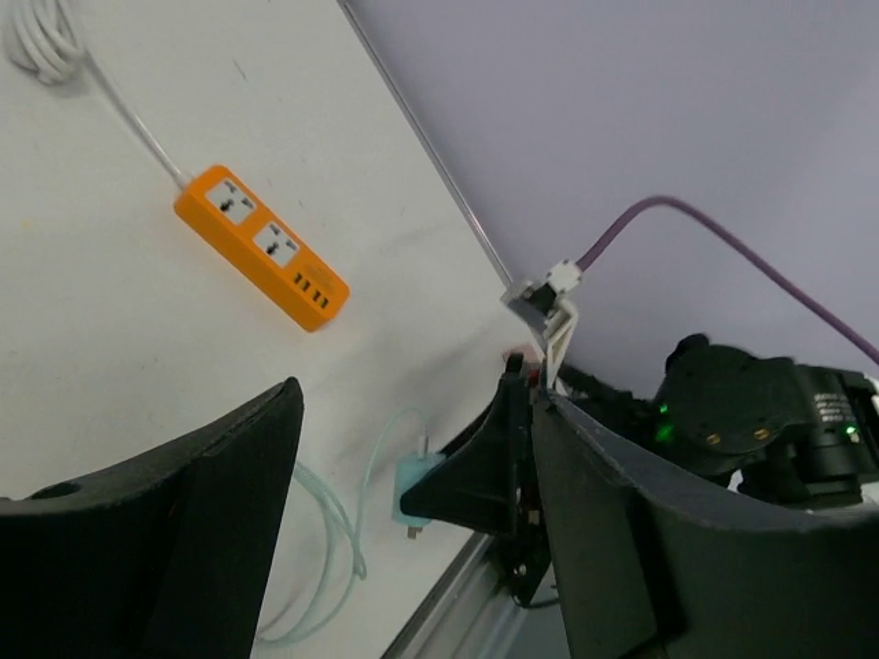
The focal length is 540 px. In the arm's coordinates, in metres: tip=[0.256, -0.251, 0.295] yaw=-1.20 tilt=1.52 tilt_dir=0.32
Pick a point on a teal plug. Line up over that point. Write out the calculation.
Teal plug: at (414, 466)
Where the gripper would land: (110, 557)
Offset right in the picture ≈ 0.143 m
Offset up in the picture ≈ 0.068 m
Picture right, in the arm's axes = (cos(yaw), sin(yaw)) = (cos(-1.20), sin(-1.20)) = (0.362, -0.932)
Picture up, in the arm's axes = (-sin(yaw), cos(yaw)) = (0.932, 0.362)
Move = offset right × picture right + offset up × picture up = 0.143 × (0.362, -0.932) + 0.068 × (0.932, 0.362) = (0.115, -0.109) m
Target = tip + move = (0.256, -0.251) + (0.115, -0.109) = (0.371, -0.360) m
Distance to move = √(0.115² + (-0.109)²) = 0.158 m
Lined up already (within 0.02 m)? 0.158 ≥ 0.02, so no
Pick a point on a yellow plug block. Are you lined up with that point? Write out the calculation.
Yellow plug block: at (214, 205)
Where the gripper would land: (110, 557)
Offset right in the picture ≈ -0.023 m (as if seen from straight overhead; perspective puts the point's pixel right of the landing spot)
Offset up in the picture ≈ 0.259 m
Picture right, in the arm's axes = (cos(yaw), sin(yaw)) = (cos(-1.20), sin(-1.20)) = (0.362, -0.932)
Picture up, in the arm's axes = (-sin(yaw), cos(yaw)) = (0.932, 0.362)
Move = offset right × picture right + offset up × picture up = -0.023 × (0.362, -0.932) + 0.259 × (0.932, 0.362) = (0.233, 0.115) m
Target = tip + move = (0.256, -0.251) + (0.233, 0.115) = (0.489, -0.136) m
Distance to move = √(0.233² + 0.115²) = 0.260 m
Lined up (within 0.02 m)? 0.260 ≥ 0.02, so no
